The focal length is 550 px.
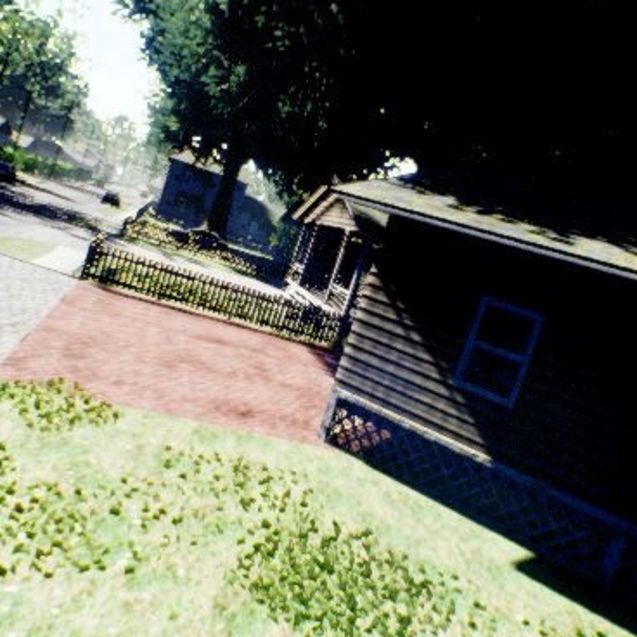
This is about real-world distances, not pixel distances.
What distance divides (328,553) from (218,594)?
163 centimetres

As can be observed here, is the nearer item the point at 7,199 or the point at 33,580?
the point at 33,580

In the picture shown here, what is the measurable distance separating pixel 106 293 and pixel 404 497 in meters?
11.8

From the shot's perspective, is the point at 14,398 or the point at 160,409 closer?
the point at 14,398

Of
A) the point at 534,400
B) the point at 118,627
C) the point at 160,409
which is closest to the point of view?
the point at 118,627

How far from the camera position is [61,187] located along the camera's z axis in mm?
70309

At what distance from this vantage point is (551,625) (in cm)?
694

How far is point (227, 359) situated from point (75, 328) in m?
3.69

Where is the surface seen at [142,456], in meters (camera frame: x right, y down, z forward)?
(-2.42, 1.88, 7.73)

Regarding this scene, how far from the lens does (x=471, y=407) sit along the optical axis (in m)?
9.39

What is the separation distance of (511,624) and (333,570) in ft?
7.33

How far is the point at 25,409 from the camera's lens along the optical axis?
7797 mm

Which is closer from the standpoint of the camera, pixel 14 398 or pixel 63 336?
pixel 14 398

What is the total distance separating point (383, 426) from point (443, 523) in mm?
1970

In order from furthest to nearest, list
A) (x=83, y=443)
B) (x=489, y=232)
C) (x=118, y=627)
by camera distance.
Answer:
(x=489, y=232), (x=83, y=443), (x=118, y=627)

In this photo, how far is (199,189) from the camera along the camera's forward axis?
7105cm

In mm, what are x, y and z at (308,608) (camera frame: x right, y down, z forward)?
(-100, 2929, 5809)

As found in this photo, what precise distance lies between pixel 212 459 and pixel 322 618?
10.6 ft

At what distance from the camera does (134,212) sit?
221ft

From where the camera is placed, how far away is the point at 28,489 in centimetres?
613

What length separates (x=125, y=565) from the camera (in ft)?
18.0

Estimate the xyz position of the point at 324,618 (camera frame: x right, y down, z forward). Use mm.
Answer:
(58, 2990, 5732)

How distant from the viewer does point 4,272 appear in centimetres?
1514
